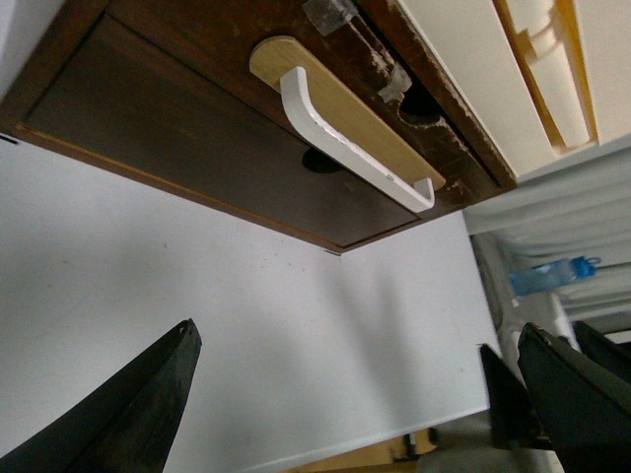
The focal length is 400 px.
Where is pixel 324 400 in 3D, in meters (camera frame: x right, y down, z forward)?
(0.009, 0.155, 0.383)

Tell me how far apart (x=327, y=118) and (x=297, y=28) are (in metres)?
0.063

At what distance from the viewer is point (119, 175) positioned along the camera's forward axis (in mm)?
284

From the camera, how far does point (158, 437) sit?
0.269 feet

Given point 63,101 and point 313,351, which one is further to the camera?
point 313,351

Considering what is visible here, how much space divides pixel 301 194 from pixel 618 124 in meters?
0.241

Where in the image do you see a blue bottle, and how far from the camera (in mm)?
[552, 277], 929 mm

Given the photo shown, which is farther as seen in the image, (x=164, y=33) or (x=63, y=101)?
(x=63, y=101)

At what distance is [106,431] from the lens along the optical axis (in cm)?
6.5

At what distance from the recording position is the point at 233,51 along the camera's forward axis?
18.8 cm

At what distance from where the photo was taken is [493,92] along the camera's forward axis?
0.791 ft

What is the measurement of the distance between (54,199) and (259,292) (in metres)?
0.177

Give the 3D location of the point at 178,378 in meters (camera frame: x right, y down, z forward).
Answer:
(-0.031, 0.031, 0.089)

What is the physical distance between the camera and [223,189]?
316 millimetres

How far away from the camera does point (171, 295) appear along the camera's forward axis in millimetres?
291

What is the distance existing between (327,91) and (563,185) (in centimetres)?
74.2

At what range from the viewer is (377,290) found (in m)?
0.523

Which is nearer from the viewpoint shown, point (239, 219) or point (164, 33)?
point (164, 33)

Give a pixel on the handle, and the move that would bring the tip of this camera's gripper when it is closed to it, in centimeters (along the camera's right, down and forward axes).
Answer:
[345,149], offset (0.8, -7.4, 12.0)
